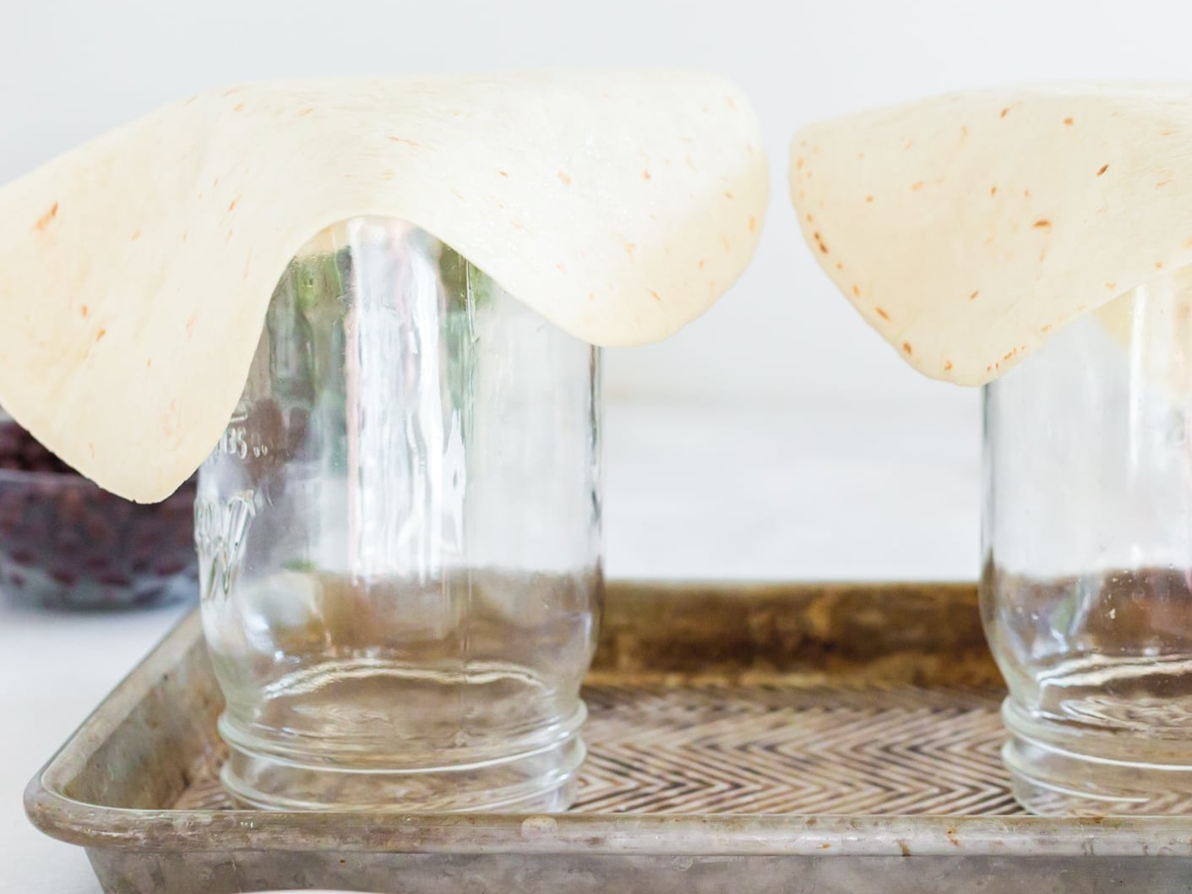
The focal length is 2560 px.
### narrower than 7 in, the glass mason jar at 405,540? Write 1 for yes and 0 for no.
1

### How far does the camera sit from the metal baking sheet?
Measured from the camera, the metal baking sheet is 24.6 in away.

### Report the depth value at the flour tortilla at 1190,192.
The camera sees the flour tortilla at 1190,192 at a depth of 20.9 in.

